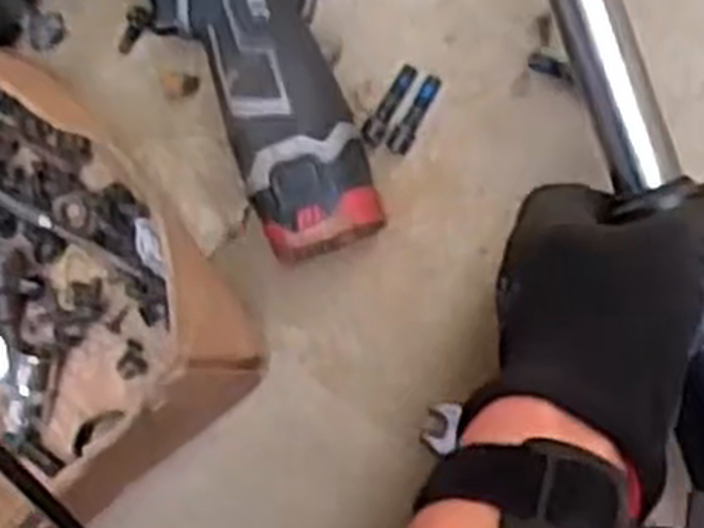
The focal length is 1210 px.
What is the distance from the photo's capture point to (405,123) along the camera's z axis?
53.3 centimetres

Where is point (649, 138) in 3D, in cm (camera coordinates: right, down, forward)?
(11.1, -4.7, 44.3)

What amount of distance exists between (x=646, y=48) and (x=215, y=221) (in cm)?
20.6

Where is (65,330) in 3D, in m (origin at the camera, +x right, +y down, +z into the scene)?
(-0.130, 0.030, 0.561)

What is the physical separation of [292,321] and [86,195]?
11.2cm

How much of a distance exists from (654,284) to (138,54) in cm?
29.2

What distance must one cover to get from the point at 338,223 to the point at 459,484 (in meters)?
0.192

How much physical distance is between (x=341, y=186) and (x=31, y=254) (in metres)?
0.156

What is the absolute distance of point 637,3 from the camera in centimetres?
51.4

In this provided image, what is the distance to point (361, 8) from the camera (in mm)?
542

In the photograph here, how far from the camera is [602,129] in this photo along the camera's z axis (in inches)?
17.65

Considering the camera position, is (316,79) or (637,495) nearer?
(637,495)

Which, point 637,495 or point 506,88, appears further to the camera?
point 506,88

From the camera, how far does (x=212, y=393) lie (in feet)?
1.645

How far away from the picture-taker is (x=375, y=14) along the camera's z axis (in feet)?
1.775

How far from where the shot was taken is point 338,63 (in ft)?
1.778

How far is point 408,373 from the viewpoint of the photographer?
52.7cm

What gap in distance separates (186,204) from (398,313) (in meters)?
0.110

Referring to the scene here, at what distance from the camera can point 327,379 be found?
0.538 m

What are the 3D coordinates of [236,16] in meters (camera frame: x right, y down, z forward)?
(-0.047, -0.103, 0.509)
